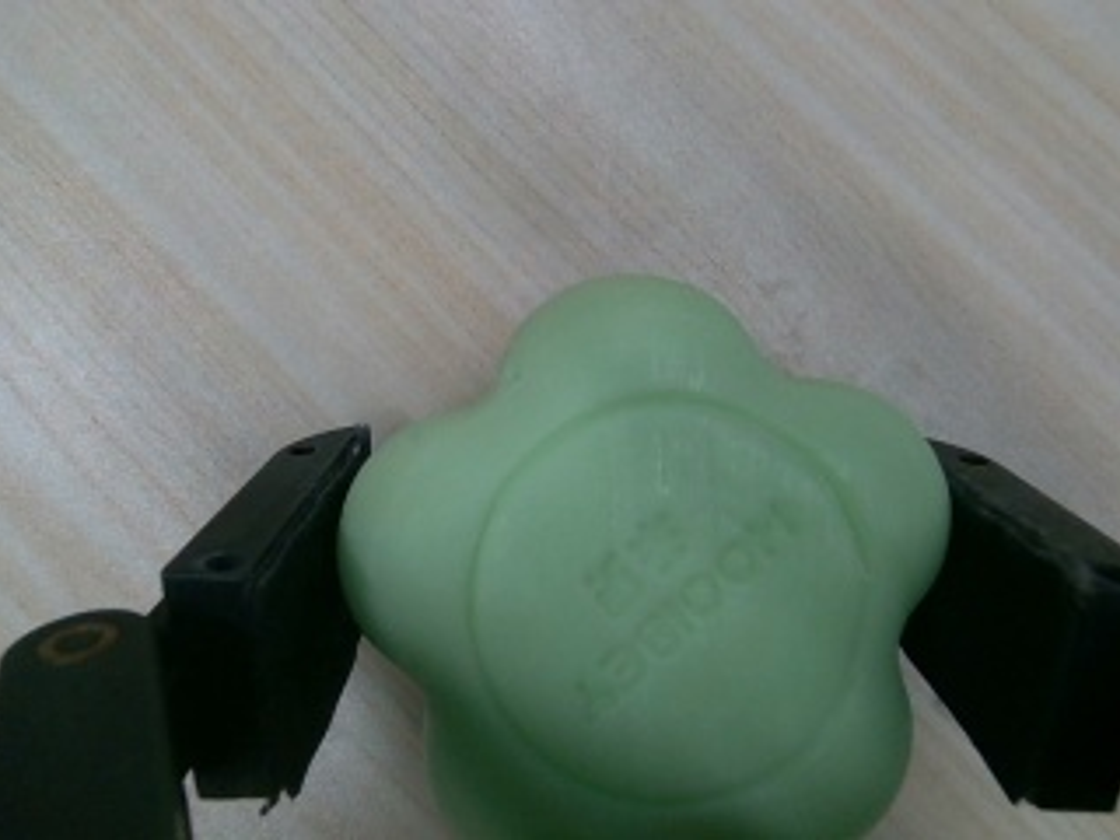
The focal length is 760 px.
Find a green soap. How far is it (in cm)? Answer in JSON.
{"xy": [645, 540], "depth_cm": 6.2}
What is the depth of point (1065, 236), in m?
0.116
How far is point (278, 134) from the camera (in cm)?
10.8
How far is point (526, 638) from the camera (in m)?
0.062
